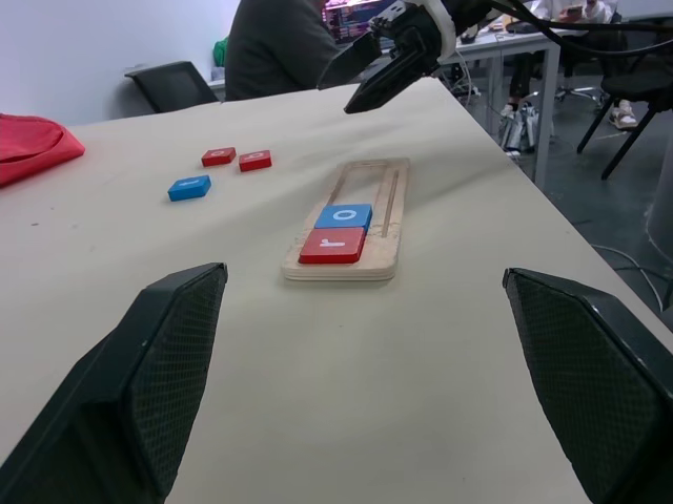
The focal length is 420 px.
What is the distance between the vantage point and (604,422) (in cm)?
6.6

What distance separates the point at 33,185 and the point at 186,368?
1.683 ft

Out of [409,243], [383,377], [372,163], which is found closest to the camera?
[383,377]

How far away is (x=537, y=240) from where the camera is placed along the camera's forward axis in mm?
218

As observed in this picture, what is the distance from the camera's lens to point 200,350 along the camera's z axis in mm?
83

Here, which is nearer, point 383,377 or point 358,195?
point 383,377

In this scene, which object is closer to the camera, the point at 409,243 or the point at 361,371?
the point at 361,371

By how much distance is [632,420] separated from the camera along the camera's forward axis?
60 mm

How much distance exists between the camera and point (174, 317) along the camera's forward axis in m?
0.071

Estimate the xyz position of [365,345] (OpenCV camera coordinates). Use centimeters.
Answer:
(1.1, 3.7, 16.4)

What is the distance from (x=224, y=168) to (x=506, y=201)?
0.266 metres

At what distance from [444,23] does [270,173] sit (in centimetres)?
18.4

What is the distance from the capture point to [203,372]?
8.5cm

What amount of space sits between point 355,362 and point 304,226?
11.6 centimetres

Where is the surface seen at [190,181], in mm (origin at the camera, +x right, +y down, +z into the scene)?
(-125, -62, 353)

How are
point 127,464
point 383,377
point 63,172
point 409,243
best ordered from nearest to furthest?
point 127,464, point 383,377, point 409,243, point 63,172

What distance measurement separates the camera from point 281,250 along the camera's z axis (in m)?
0.250

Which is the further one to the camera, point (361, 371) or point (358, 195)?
point (358, 195)

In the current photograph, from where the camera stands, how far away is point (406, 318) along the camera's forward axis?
0.177 meters

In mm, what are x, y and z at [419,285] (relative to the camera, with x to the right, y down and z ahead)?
(39, 15, 197)

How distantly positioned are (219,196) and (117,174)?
0.183 m

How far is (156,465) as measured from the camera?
64 mm

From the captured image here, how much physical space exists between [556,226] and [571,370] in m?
0.177
